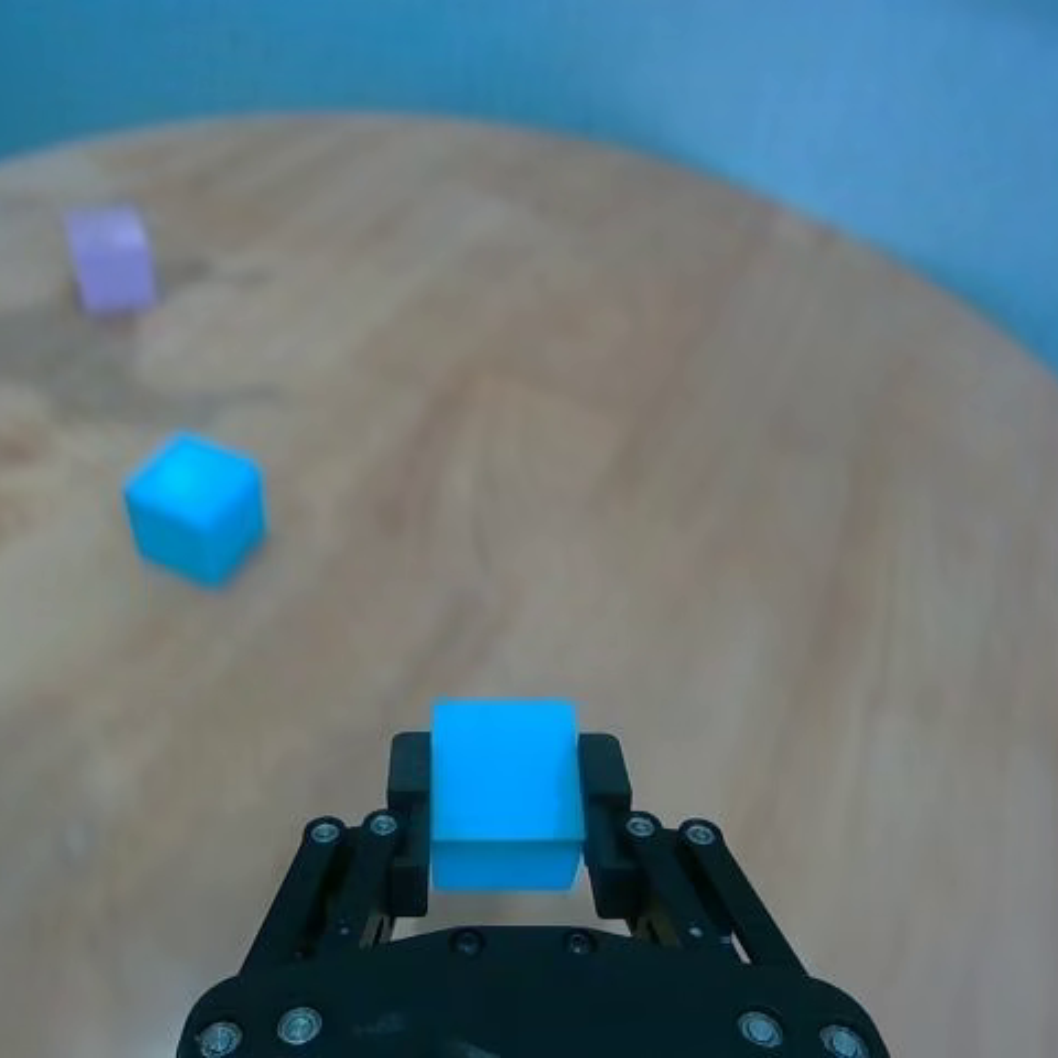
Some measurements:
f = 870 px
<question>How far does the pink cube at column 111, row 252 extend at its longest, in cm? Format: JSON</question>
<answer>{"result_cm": 4}</answer>
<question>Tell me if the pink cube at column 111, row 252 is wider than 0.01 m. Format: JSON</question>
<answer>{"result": true}</answer>
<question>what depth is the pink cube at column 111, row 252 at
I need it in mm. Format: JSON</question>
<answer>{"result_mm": 353}</answer>
